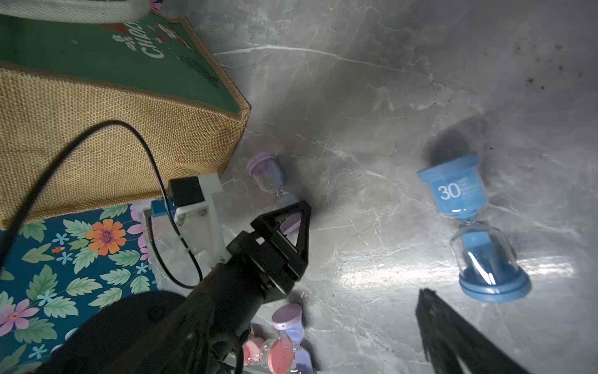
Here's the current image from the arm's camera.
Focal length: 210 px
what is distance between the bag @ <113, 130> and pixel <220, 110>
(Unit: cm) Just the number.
11.9
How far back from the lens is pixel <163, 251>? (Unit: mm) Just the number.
592
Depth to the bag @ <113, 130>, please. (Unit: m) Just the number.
0.225
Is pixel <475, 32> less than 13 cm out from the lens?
Nope.
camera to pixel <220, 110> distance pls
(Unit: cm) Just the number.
29.3
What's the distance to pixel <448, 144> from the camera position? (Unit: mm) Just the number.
187
